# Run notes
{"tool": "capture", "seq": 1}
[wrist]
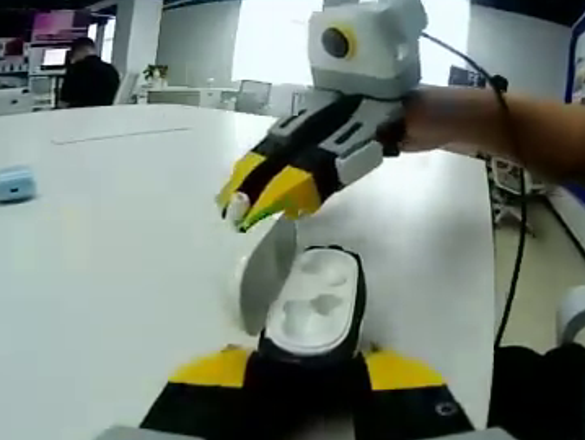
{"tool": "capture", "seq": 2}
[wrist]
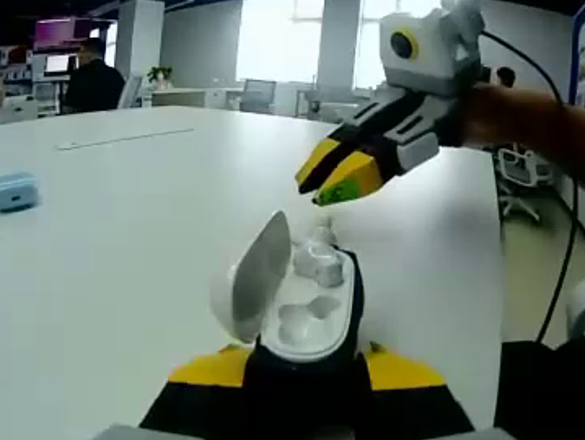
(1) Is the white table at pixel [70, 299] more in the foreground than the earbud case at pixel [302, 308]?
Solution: No.
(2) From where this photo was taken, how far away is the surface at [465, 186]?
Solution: 40.6 cm.
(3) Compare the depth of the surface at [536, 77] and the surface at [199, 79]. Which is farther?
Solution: The surface at [199, 79].
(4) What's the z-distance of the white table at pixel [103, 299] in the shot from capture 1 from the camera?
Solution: 14.8 cm.
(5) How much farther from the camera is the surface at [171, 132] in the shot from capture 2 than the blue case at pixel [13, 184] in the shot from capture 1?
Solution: 38.8 cm.
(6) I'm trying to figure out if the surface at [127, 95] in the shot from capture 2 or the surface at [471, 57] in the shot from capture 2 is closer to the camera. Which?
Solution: The surface at [471, 57] in the shot from capture 2.
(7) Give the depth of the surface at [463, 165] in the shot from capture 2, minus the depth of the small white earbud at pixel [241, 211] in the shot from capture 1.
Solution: 33.8 cm.
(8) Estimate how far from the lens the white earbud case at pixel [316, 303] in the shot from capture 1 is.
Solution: 10.8 cm.
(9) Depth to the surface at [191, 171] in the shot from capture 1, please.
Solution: 36.7 cm.
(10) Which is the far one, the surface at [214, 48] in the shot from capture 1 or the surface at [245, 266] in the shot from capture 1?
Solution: The surface at [214, 48] in the shot from capture 1.
